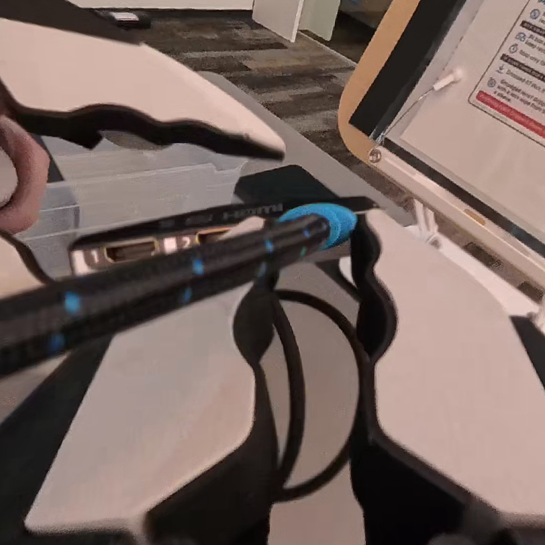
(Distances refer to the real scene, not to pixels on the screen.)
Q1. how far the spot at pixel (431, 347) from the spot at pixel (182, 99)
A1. 11.9 cm

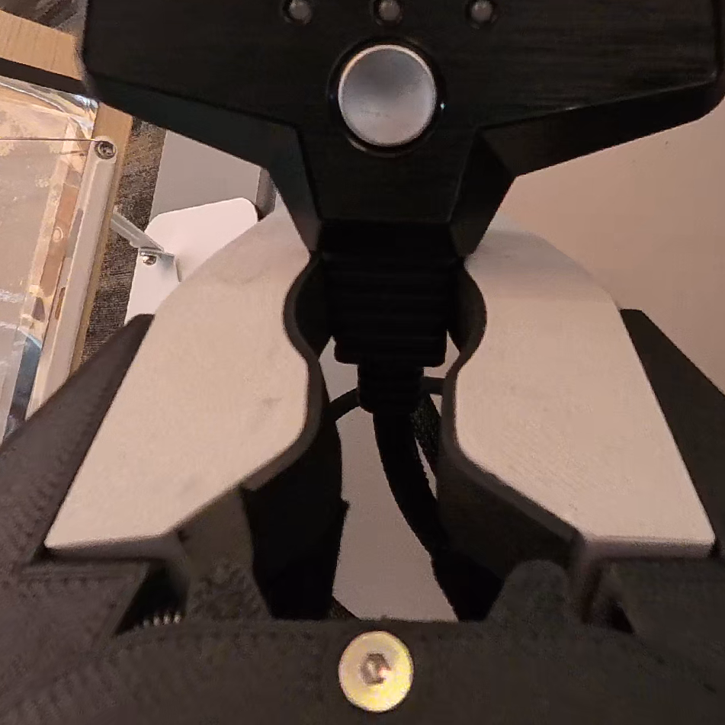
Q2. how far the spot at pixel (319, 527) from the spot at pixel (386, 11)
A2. 6.9 cm

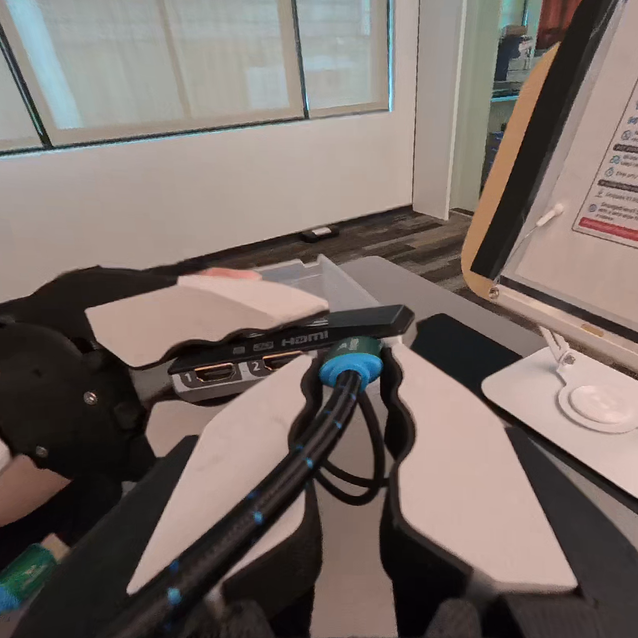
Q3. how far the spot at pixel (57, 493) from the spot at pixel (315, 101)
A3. 317.2 cm

